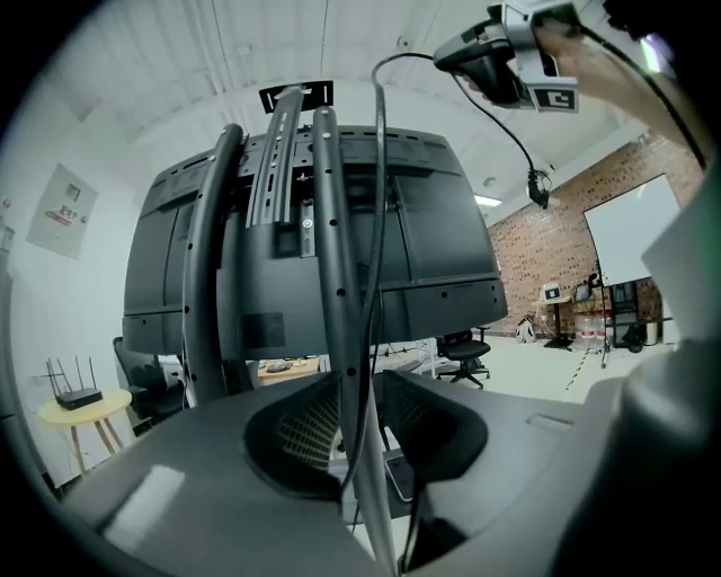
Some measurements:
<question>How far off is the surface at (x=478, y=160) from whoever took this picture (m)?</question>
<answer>approx. 1.754 m</answer>
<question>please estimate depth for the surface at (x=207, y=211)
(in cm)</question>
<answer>approx. 19.4 cm</answer>
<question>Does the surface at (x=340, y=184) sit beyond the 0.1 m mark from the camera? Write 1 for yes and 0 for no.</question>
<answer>1</answer>
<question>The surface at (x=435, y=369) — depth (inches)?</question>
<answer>approx. 81.2 in</answer>
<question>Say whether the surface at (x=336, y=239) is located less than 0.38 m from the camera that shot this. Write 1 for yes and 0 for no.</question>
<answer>1</answer>
